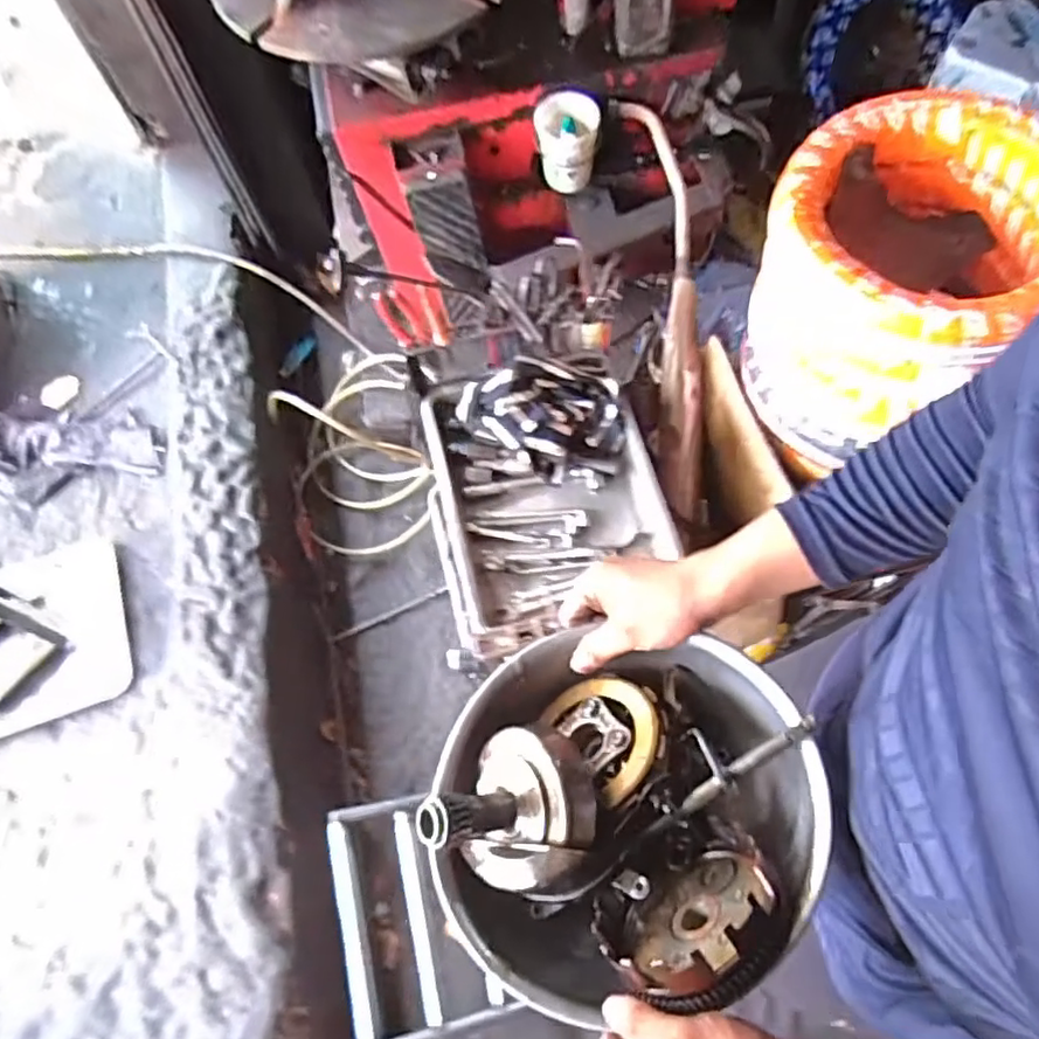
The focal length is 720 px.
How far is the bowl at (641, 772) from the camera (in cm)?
49.1
